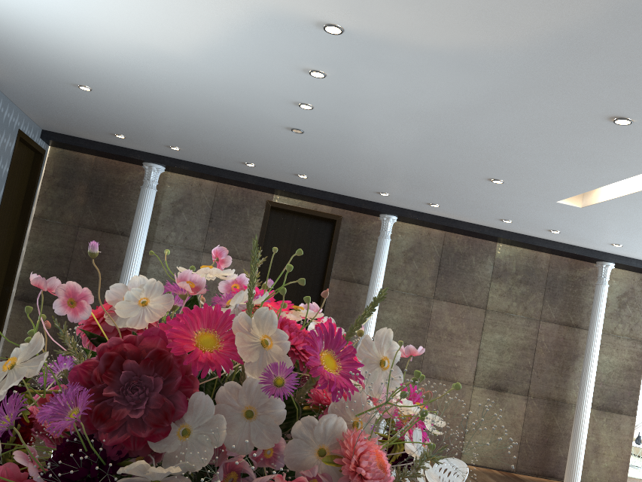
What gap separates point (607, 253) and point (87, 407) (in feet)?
29.2

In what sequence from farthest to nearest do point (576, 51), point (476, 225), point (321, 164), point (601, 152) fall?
point (476, 225), point (321, 164), point (601, 152), point (576, 51)

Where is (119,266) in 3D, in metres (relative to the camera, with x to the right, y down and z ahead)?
(-2.47, 0.32, 8.16)

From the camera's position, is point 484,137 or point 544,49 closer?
point 544,49

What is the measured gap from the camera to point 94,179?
8.23 m

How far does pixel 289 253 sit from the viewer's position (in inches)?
342

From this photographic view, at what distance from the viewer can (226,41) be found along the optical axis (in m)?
4.15

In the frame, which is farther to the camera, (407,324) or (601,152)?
(407,324)

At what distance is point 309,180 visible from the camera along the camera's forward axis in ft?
25.3

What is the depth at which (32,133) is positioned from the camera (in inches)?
296

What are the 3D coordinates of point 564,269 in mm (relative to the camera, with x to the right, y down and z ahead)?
(3241, 377, 8889)

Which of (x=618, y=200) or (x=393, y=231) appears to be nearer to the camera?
(x=618, y=200)

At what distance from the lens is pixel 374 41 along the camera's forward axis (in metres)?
3.74

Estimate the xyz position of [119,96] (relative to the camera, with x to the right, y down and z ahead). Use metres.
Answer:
(-1.75, -1.25, 5.82)

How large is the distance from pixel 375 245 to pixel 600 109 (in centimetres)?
472

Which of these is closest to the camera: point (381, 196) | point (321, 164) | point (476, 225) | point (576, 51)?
point (576, 51)

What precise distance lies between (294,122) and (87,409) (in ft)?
16.8

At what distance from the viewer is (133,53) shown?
15.3 ft

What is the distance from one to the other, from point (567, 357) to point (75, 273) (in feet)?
20.9

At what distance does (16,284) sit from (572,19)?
7.01 metres

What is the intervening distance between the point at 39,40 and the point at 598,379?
25.2 feet

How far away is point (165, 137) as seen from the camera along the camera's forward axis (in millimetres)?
6978

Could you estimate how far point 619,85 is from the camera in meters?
3.68
